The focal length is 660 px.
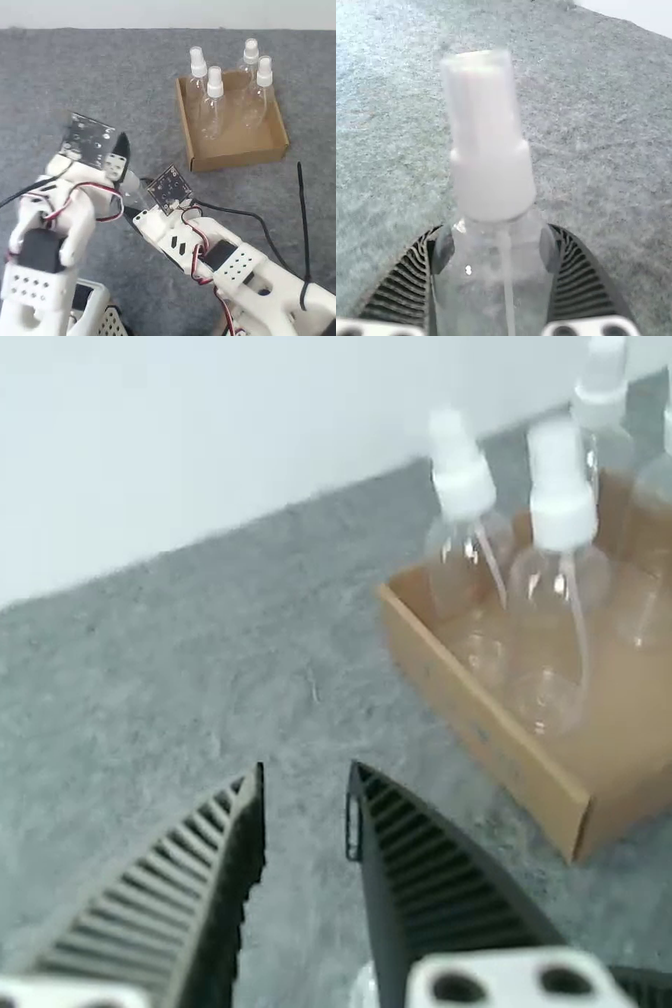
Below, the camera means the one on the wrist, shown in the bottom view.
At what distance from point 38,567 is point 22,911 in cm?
23.0

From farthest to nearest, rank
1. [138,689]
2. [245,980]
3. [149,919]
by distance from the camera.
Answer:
[138,689]
[245,980]
[149,919]

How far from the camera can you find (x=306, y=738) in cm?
31.4

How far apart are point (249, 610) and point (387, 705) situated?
0.343 feet

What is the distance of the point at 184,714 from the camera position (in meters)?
0.337

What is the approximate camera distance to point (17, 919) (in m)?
0.289

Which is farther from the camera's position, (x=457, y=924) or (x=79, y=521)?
(x=79, y=521)

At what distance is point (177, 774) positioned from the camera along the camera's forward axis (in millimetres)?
315

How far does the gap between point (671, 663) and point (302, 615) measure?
7.19 inches

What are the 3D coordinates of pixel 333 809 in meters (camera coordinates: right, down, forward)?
(-0.001, 0.060, 0.289)

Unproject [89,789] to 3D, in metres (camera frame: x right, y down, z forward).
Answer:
(-0.120, 0.057, 0.321)

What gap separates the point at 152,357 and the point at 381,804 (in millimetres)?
342

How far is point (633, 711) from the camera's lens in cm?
29.5

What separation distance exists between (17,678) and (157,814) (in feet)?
0.461

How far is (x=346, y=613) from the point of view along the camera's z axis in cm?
35.7

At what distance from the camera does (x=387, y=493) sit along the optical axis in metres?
0.416

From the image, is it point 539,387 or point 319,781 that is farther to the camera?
point 539,387

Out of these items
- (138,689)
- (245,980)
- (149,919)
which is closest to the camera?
(149,919)

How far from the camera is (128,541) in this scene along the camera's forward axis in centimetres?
43.5

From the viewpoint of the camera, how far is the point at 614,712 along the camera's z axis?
29.6 cm

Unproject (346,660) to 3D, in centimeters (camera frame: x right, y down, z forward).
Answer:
(0.5, -0.6, 33.6)

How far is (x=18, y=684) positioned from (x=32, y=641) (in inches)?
1.27

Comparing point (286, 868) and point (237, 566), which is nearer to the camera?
point (286, 868)
